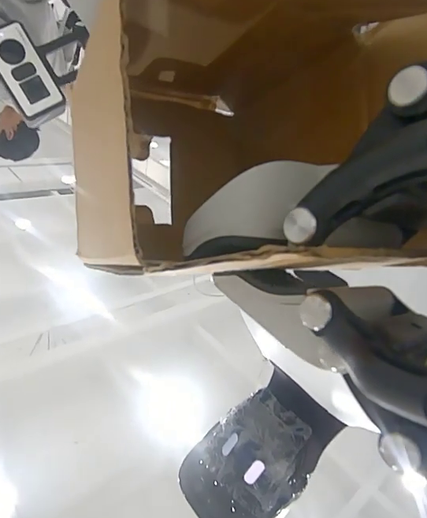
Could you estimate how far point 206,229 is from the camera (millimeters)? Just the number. 117
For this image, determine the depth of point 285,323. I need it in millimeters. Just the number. 98
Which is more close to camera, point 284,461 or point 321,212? point 321,212
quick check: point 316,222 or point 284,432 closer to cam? point 316,222
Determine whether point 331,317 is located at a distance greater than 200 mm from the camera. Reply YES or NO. NO
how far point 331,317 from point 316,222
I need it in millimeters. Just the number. 21
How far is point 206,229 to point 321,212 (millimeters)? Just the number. 42
